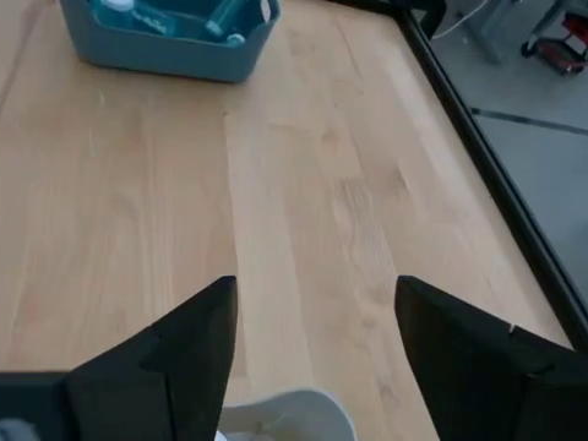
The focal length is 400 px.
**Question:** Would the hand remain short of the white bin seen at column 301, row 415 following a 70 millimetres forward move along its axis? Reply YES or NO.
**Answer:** NO

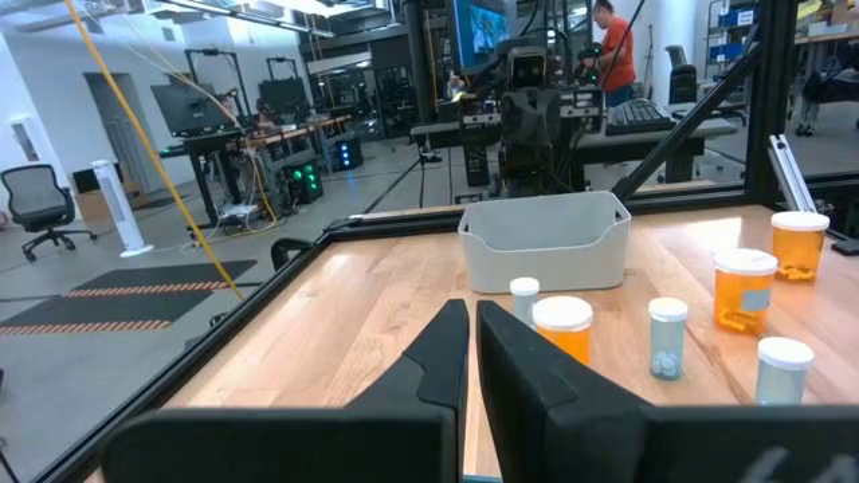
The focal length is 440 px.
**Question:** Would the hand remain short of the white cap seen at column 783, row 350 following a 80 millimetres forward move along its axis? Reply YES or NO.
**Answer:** YES

